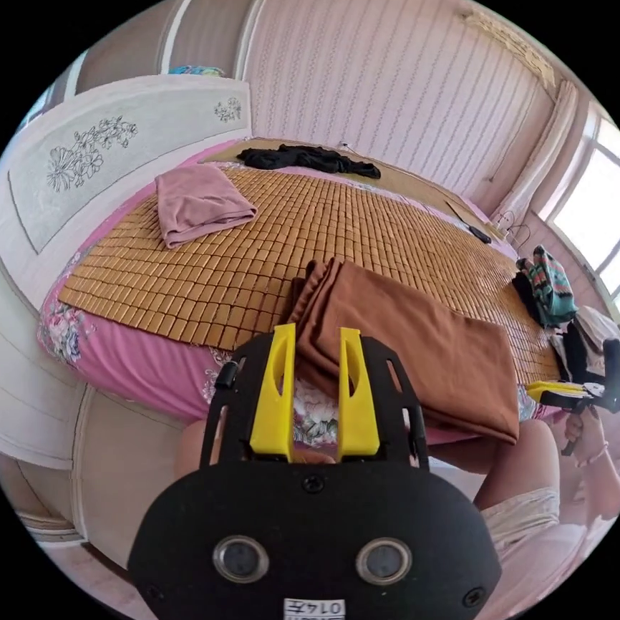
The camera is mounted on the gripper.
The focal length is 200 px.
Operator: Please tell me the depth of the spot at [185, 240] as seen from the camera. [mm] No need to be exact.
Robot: I'd say 473 millimeters.
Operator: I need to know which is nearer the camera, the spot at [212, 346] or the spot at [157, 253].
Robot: The spot at [212, 346], I think.
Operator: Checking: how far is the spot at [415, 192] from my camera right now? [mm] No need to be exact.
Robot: I'd say 1179 millimeters.
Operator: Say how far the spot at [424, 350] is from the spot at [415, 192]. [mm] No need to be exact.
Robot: Straight line: 1352 millimeters.
